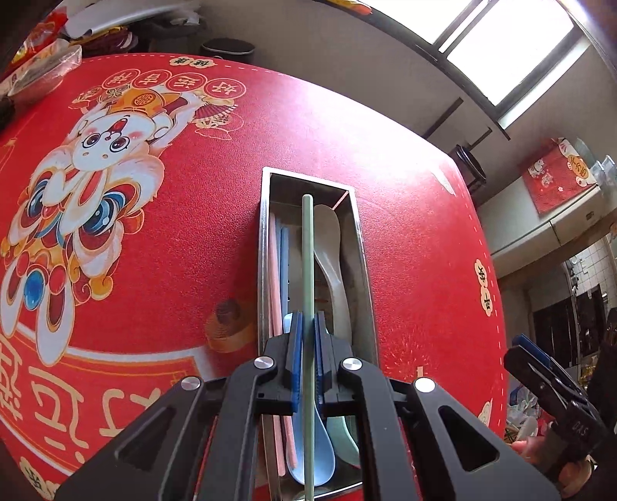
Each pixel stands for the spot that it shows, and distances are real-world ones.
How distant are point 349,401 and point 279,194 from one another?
0.20 metres

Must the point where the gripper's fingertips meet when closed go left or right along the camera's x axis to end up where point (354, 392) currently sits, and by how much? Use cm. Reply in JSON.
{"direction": "right", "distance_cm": 1.7}

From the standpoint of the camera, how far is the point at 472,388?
25.2cm

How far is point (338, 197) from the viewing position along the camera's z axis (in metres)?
0.24

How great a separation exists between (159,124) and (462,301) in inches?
19.91

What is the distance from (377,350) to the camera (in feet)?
0.57

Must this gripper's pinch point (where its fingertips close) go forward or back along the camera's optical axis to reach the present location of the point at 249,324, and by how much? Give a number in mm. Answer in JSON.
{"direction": "forward", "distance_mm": 55}

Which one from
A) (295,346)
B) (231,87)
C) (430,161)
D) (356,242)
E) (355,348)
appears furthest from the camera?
(430,161)

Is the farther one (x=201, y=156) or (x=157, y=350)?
(x=201, y=156)

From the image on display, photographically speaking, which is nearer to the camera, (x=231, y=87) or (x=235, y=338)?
(x=235, y=338)

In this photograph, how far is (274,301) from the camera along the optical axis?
18.6cm

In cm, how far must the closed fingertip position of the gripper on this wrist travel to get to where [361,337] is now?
8.2

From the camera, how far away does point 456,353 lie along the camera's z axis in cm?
26.4

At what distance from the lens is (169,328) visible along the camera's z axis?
0.518ft

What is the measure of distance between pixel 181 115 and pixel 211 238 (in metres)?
0.20

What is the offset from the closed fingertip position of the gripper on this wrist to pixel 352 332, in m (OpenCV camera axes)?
(0.041, 0.032, 0.069)

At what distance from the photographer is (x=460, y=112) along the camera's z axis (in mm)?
988

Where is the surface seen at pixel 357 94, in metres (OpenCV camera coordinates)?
(0.270, -0.850, 1.022)

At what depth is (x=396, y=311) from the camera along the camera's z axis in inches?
9.84

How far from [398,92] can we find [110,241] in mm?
1356

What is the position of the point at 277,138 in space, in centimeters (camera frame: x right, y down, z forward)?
(-3.9, -15.9, 29.1)

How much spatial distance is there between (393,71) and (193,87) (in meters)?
1.07

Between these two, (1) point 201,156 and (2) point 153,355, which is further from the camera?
(1) point 201,156

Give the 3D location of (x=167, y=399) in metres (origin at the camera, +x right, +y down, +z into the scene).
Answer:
(-0.044, 0.045, 0.056)

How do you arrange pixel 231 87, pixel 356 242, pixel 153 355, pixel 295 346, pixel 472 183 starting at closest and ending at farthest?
1. pixel 295 346
2. pixel 153 355
3. pixel 356 242
4. pixel 231 87
5. pixel 472 183

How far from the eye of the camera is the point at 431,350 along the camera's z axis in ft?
0.81

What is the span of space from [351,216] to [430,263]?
6.48 inches
